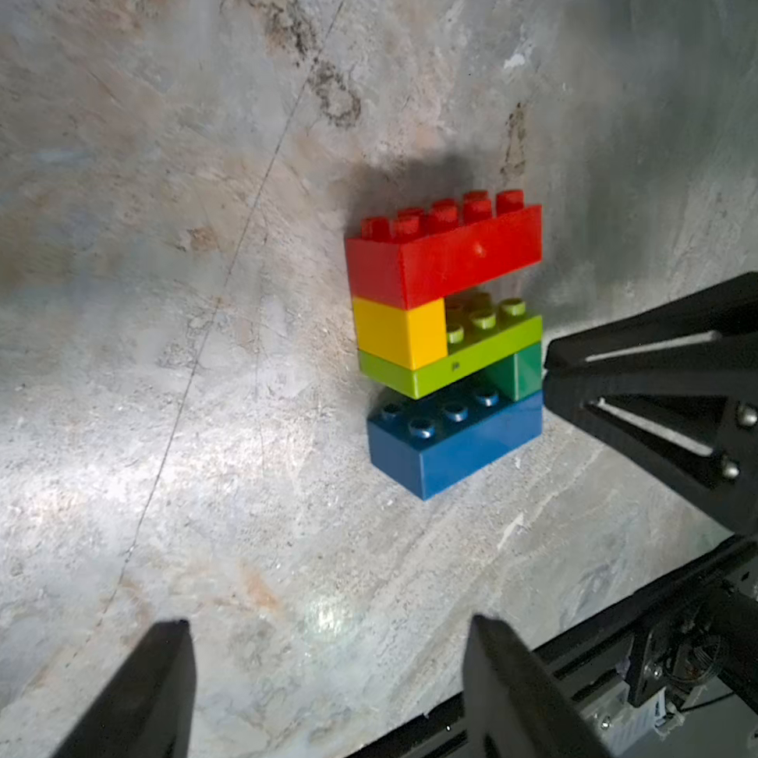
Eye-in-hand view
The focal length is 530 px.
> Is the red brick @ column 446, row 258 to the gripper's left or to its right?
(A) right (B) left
(A)
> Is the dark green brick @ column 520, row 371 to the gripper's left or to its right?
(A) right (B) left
(A)
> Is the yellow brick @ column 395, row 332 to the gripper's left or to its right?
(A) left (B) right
(B)
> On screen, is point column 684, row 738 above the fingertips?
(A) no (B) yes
(A)
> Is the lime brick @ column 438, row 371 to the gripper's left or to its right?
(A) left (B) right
(B)
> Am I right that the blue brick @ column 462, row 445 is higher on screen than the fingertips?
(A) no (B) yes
(B)
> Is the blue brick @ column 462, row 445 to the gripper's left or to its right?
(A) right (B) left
(A)
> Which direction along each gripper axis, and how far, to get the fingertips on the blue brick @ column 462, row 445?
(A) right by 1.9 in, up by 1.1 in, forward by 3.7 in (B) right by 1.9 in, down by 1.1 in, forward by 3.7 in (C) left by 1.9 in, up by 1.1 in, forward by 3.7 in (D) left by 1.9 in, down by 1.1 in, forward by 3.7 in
(B)
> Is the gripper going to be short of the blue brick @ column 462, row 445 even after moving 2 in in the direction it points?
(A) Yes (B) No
(A)
